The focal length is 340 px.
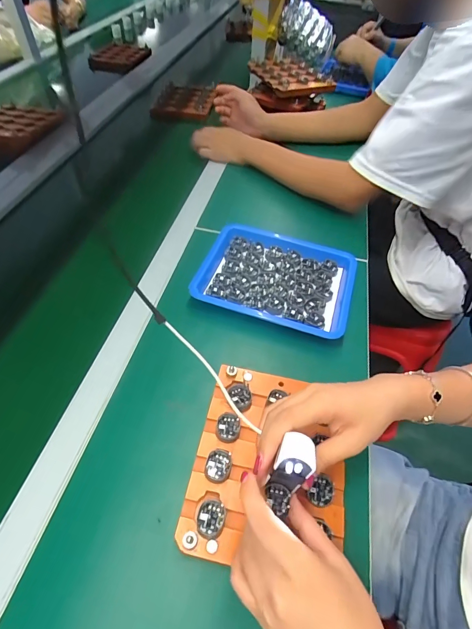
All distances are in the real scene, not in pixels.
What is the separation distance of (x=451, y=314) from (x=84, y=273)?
113.2 cm

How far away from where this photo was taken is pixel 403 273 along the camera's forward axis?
26.26 inches

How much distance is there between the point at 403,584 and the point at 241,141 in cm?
71.7

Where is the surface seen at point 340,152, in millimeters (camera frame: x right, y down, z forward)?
(251, -390, 819)

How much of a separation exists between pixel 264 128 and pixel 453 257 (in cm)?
48.5

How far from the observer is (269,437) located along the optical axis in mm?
262

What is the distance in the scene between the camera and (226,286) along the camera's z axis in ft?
1.620

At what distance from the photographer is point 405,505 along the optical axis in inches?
16.36

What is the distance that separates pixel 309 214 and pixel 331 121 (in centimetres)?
25.8

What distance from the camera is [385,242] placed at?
747 millimetres

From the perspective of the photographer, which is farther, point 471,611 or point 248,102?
point 248,102

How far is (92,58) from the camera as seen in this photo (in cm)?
102.4

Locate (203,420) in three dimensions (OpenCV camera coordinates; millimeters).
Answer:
(-36, 118, 381)

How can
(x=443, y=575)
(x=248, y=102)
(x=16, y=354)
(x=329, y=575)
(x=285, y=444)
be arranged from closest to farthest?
(x=329, y=575)
(x=285, y=444)
(x=443, y=575)
(x=248, y=102)
(x=16, y=354)

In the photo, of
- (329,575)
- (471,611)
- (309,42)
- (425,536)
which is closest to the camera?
(329,575)

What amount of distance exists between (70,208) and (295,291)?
3.636ft

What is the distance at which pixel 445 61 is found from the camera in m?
0.443

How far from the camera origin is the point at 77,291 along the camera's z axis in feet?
4.010

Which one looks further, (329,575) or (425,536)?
(425,536)

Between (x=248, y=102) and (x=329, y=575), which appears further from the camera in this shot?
(x=248, y=102)

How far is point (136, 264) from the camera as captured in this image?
1227mm

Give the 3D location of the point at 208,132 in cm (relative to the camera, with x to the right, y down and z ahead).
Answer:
(-5.7, -37.3, 69.6)

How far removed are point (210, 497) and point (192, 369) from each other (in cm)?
13.7
